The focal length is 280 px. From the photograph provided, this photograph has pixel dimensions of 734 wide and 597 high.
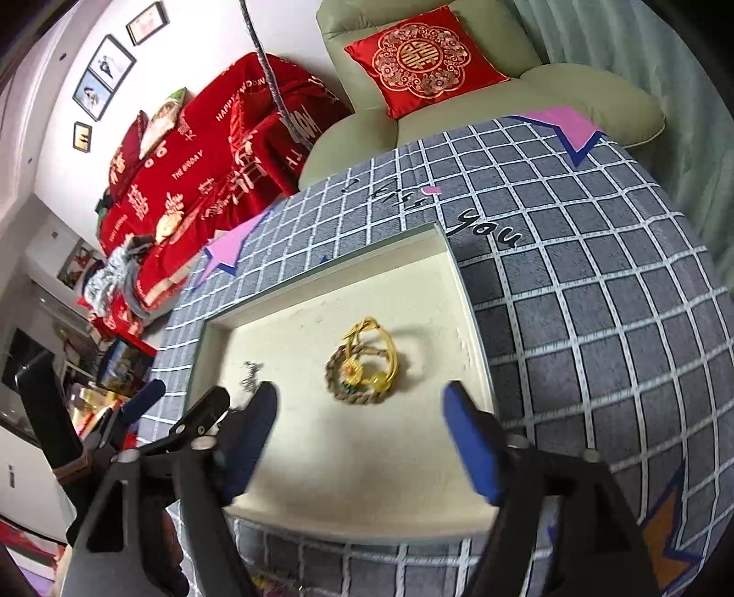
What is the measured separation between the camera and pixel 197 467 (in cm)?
6.3

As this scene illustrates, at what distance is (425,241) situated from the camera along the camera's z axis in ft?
0.719

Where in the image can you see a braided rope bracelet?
[355,397]

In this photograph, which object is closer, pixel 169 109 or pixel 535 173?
pixel 535 173

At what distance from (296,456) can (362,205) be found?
0.278 metres

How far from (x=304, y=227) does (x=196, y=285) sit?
26.7 cm

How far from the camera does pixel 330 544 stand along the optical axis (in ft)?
0.490

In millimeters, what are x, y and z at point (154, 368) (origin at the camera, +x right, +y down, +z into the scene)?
(-369, 97, 405)

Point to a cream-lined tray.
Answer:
[472, 330]

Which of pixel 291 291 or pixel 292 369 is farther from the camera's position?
pixel 291 291

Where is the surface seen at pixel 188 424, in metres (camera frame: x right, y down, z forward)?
(-0.101, 0.065, 0.136)

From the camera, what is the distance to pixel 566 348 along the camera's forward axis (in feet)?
0.474

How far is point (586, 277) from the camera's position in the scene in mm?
156

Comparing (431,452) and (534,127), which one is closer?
(431,452)

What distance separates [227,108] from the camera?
1061mm

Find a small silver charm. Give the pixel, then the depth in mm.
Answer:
(252, 373), 265 mm

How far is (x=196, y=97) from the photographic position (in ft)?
3.387

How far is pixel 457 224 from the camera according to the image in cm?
23.8

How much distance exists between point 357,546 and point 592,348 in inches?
7.90

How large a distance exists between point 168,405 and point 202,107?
1.551m
